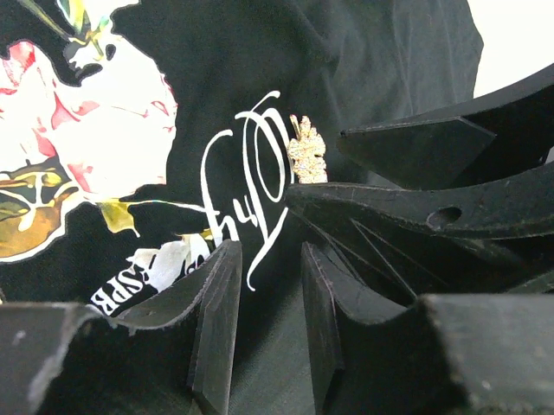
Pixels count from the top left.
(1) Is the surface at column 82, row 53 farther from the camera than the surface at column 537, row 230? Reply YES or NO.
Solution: YES
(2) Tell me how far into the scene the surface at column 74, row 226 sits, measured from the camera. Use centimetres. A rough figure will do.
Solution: 10 centimetres
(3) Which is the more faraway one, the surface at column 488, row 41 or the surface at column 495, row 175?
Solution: the surface at column 488, row 41
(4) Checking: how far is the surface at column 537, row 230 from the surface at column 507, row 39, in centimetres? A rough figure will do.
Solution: 54 centimetres
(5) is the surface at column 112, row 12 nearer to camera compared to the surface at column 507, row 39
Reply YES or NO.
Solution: YES
